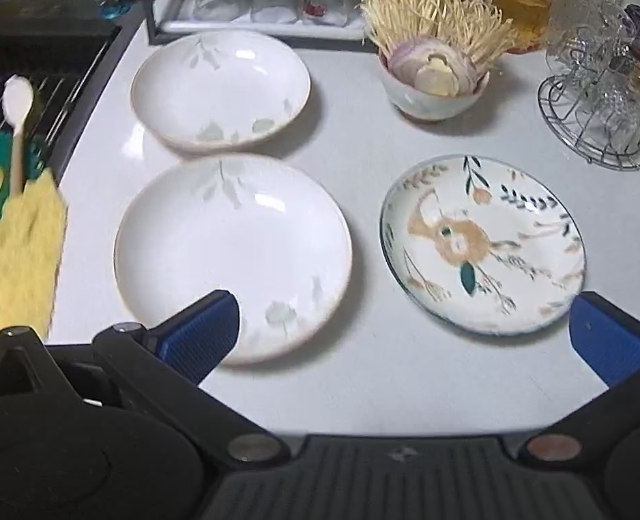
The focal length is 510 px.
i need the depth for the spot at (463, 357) approximately 38.4 cm
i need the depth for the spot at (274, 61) approximately 51.8 cm
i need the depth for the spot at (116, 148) approximately 47.0 cm
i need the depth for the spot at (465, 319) approximately 39.2 cm
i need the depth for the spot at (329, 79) approximately 54.5 cm
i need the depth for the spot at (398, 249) approximately 41.6 cm
